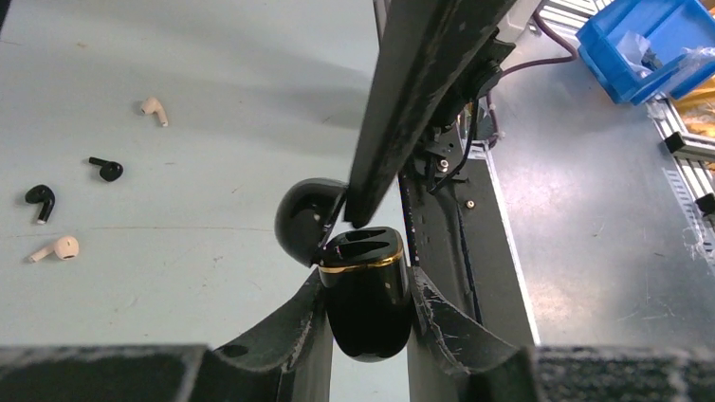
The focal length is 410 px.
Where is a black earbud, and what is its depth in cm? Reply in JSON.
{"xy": [39, 194], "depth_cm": 32.1}
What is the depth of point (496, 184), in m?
0.507
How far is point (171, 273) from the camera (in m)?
0.336
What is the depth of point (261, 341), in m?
0.078
